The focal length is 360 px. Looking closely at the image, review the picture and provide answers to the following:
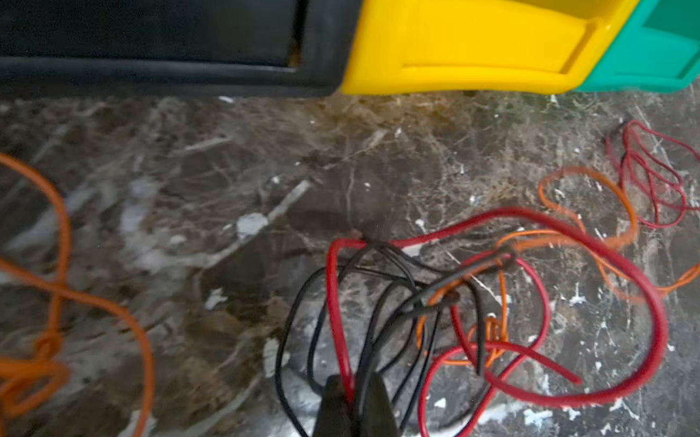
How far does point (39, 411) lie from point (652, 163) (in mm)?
339

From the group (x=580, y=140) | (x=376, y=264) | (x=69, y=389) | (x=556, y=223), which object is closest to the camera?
(x=69, y=389)

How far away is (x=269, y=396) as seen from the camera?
4.50 inches

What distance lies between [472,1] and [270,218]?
0.089 metres

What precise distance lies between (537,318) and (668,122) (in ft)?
0.690

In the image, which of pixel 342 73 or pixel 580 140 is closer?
pixel 342 73

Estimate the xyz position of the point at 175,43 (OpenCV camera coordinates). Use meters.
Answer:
(-0.037, -0.035, 0.074)

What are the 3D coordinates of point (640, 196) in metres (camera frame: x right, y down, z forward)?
(0.193, -0.014, 0.237)

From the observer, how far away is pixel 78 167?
0.309 feet

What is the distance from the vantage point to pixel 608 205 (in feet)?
0.711

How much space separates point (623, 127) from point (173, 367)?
0.929 feet

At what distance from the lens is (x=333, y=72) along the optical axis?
0.092m

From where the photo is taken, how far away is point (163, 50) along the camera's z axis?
0.074 meters

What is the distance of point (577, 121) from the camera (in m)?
0.209

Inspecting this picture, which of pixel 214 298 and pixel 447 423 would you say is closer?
pixel 214 298

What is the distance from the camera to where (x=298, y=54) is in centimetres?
8.6

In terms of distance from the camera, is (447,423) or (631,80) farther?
(631,80)

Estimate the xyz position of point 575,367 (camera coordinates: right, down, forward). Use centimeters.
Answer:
(11.5, 7.1, 18.8)

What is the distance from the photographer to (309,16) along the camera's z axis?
80 mm

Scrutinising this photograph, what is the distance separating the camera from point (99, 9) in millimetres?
65

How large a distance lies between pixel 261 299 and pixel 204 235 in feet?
0.084

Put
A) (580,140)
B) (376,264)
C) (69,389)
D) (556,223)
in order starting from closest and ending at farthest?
1. (69,389)
2. (376,264)
3. (556,223)
4. (580,140)

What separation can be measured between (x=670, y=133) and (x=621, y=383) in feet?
0.611
